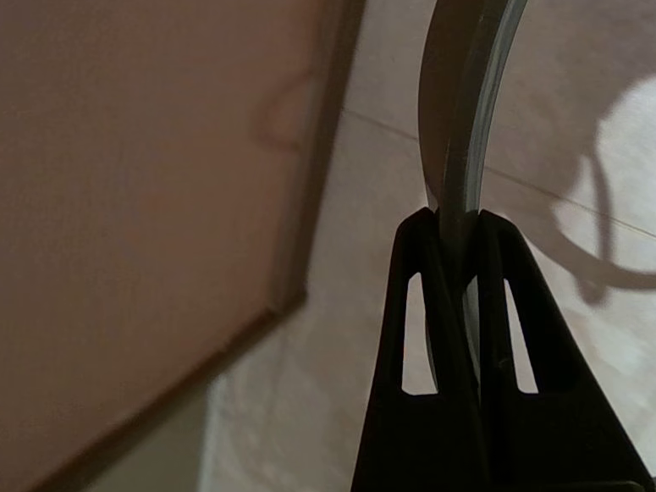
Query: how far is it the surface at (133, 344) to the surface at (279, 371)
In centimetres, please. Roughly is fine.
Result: 25cm.
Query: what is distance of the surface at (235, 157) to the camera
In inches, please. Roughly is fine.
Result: 13in.
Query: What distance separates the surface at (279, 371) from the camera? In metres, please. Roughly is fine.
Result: 0.56m.
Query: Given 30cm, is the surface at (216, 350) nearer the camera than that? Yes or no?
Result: No.
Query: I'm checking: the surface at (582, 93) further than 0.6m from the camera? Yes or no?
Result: No.
